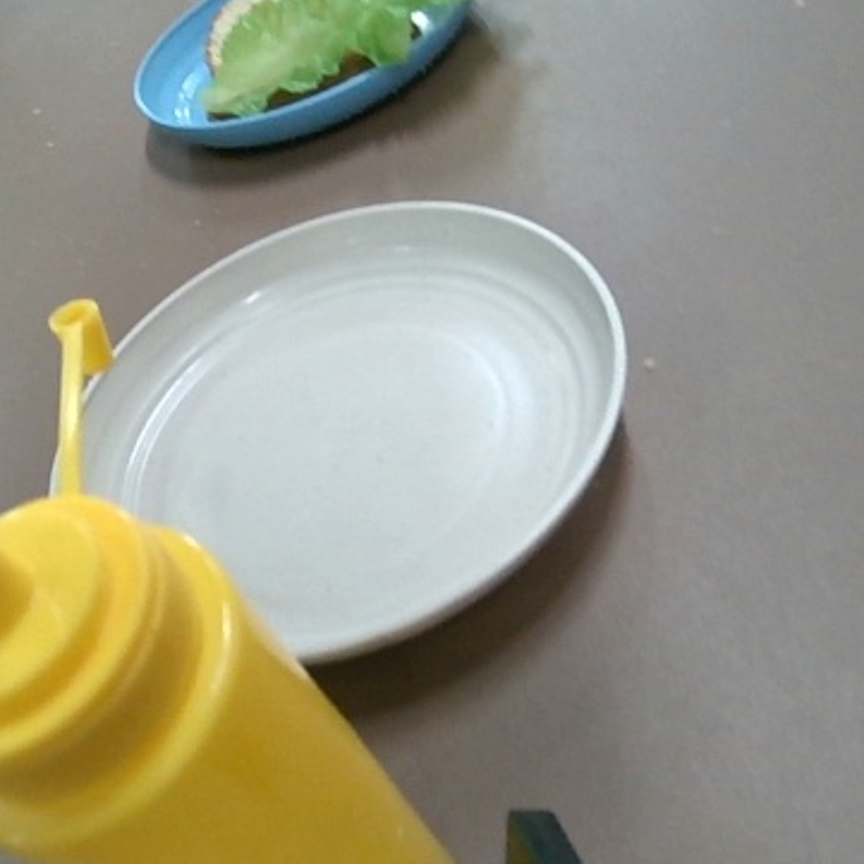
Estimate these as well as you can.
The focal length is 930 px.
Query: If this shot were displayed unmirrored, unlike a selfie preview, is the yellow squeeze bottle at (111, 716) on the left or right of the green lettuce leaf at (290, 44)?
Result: Left.
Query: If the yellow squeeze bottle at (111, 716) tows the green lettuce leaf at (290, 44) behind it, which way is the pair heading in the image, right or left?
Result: Left.
